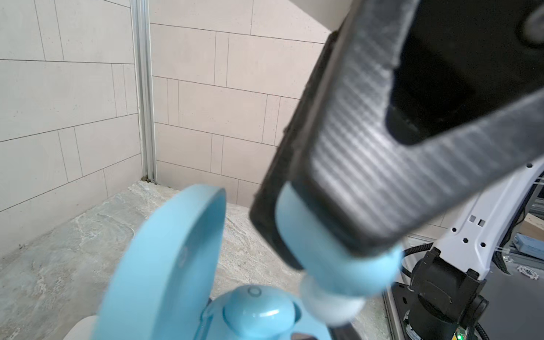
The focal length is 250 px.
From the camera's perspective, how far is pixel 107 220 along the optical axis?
23.22 inches

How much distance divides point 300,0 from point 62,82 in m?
0.632

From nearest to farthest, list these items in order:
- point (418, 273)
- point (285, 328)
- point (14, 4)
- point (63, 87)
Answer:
point (285, 328) < point (418, 273) < point (14, 4) < point (63, 87)

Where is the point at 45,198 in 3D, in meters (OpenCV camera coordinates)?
(-0.504, 0.057, 0.535)

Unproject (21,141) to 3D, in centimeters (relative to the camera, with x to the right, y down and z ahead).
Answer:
(-49.2, -5.4, 47.0)

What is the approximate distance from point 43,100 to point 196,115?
34.7 centimetres

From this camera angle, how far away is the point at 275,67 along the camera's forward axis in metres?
0.649

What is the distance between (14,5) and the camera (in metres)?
0.419

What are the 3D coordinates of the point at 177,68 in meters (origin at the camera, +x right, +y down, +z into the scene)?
(-0.276, -0.274, 0.707)

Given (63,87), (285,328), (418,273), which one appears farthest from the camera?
(63,87)

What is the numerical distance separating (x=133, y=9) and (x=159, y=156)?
0.400 m

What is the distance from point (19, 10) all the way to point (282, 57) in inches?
20.56

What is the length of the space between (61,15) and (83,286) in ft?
1.649

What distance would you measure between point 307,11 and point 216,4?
24.95 inches

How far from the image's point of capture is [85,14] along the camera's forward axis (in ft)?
1.767

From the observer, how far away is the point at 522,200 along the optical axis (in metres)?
0.313

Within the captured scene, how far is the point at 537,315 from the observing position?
0.506m

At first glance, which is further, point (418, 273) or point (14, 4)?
point (14, 4)

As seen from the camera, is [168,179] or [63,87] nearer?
[63,87]

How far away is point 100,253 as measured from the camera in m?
0.498

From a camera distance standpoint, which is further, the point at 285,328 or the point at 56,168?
the point at 56,168

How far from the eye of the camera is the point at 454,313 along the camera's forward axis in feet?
1.190

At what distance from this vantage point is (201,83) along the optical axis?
0.707 metres
